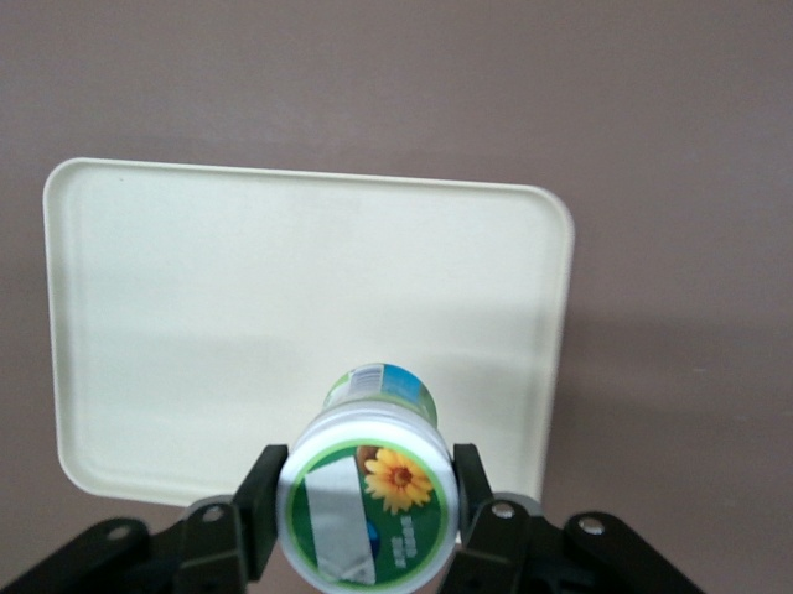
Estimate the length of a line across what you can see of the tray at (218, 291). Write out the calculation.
True size ≈ 39.2 cm
Opposite edges: (51, 326), (557, 358)
Size in pixels = sqrt((557 - 51)^2 + (358 - 326)^2) = 507 px
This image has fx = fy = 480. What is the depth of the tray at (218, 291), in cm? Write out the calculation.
Distance from the camera = focal length * true size / size in pixels = 480 * 39.2 / 507 = 37.1 cm
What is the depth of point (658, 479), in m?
0.35
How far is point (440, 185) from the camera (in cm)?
33.1
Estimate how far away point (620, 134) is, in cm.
31.6
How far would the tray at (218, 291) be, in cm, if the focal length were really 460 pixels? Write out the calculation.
Distance from the camera = focal length * true size / size in pixels = 460 * 39.2 / 507 = 35.6 cm
